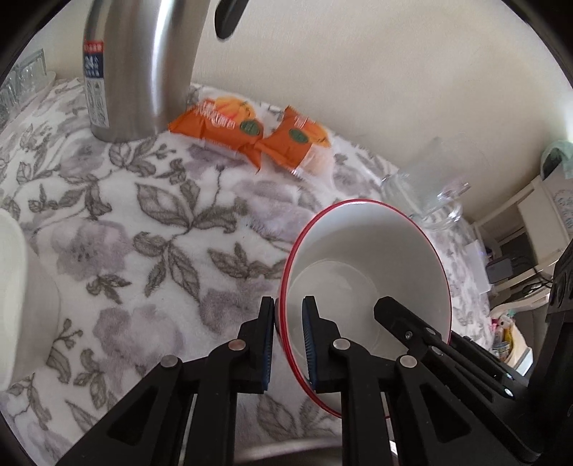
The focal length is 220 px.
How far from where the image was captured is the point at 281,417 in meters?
0.13

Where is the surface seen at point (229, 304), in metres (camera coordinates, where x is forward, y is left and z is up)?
(0.151, 0.040, -0.042)

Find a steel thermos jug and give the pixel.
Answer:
(139, 67)

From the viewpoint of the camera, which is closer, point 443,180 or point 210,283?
point 210,283

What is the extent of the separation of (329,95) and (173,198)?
0.28 metres

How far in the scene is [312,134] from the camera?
0.21 m

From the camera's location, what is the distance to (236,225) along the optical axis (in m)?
0.17

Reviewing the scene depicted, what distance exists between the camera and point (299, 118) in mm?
215

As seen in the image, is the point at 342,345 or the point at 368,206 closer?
the point at 342,345

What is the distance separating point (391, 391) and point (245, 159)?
215 mm

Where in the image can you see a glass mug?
[426,187]

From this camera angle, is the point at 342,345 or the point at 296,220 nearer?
the point at 342,345

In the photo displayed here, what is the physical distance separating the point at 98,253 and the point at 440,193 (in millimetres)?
348

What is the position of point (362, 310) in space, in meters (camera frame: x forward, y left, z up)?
(0.152, -0.057, -0.047)

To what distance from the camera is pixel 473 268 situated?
34.5 centimetres

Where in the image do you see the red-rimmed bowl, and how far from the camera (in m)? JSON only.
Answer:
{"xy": [365, 272], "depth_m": 0.157}

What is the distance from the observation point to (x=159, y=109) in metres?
0.16

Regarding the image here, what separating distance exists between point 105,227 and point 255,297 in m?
0.13

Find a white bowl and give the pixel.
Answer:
(18, 297)

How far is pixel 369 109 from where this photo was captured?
0.29 m

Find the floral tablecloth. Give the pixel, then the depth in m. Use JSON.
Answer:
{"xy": [150, 222], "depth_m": 0.146}

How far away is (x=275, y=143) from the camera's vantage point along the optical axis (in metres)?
0.19
